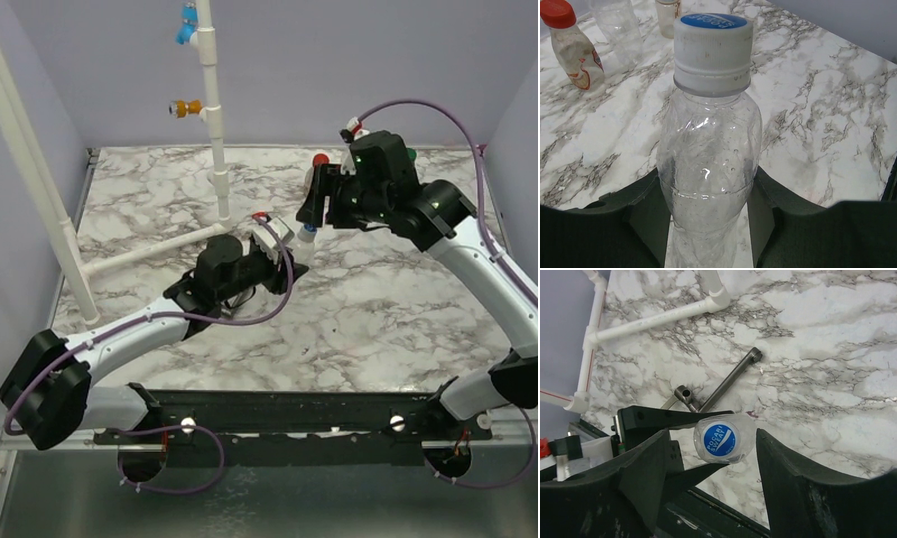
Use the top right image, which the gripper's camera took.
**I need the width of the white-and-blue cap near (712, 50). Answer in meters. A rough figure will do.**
0.03 metres.

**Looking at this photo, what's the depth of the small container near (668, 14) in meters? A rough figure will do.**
0.44 metres.

